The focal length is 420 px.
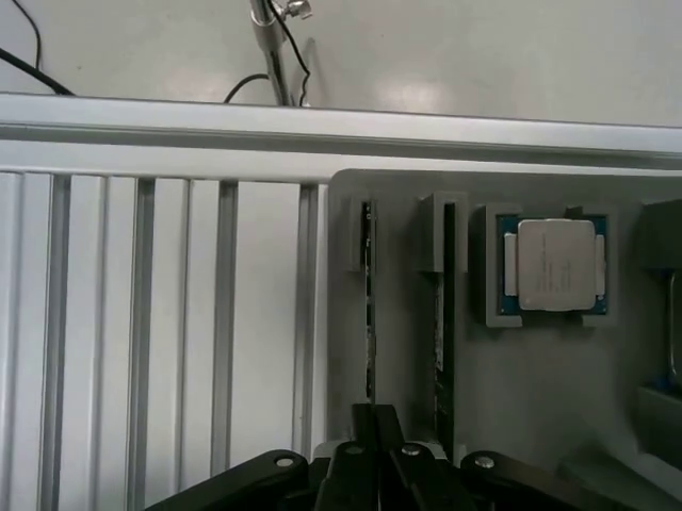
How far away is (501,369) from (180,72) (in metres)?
1.102

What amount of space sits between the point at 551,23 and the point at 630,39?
225 mm

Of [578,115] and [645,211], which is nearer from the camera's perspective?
[645,211]

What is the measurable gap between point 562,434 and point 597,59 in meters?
1.263

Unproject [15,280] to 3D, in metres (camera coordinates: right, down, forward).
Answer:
(-0.156, 0.010, 0.200)

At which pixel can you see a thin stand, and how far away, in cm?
[268,49], 42.9 cm

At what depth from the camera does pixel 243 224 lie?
208 mm

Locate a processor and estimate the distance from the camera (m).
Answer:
(555,263), 0.191 m

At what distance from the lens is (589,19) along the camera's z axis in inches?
44.43

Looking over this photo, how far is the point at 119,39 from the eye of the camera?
103.9cm

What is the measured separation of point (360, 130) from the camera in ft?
0.688

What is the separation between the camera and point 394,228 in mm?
201

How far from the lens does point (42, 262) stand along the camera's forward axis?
201 millimetres

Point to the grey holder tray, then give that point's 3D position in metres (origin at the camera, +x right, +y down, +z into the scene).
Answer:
(404,320), at (0.031, 0.029, 0.201)

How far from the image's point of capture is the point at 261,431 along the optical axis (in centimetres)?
20.8

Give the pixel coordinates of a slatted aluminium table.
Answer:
(160, 341)

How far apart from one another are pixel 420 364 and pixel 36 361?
7.26 inches

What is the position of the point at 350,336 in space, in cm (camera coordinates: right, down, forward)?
(0.5, 3.6, 20.0)

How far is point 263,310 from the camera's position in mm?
209

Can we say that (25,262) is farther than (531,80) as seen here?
No

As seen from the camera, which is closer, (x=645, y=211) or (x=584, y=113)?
(x=645, y=211)
